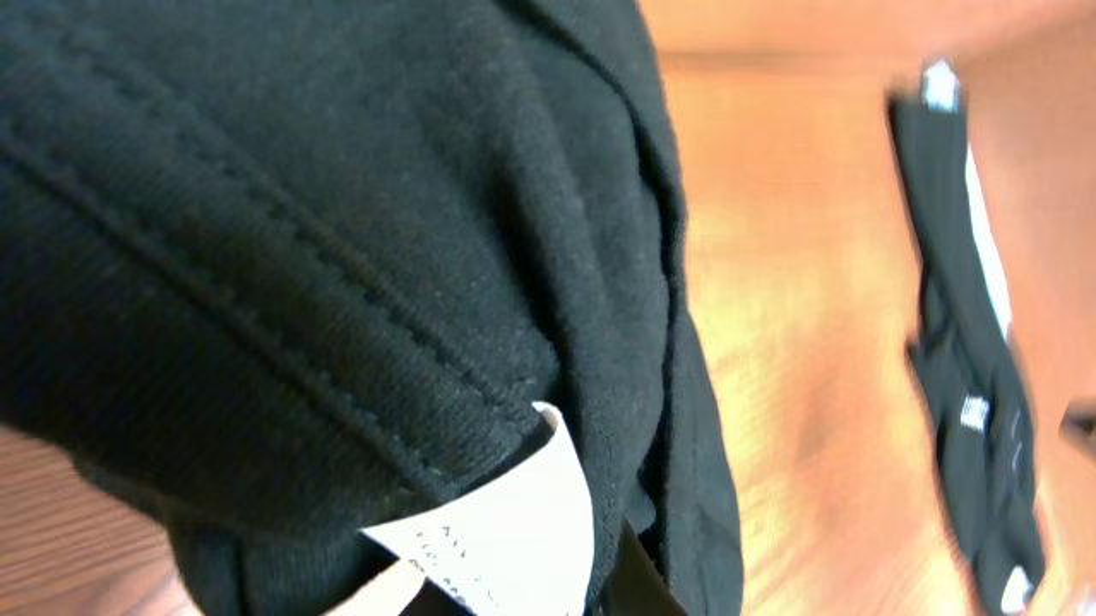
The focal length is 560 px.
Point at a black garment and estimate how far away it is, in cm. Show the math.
Position in the image: (961, 356)
Endpoints: (908, 101), (1011, 574)
Apparent size = √((1011 - 908)² + (574 - 101)²) = 484 px
True size ≈ 62.0 cm
Distance = focal length · true size / apparent size = 560 · 62.0 / 484 = 71.7 cm
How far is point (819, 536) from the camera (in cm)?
51.5
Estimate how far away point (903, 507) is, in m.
0.599
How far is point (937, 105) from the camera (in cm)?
75.3
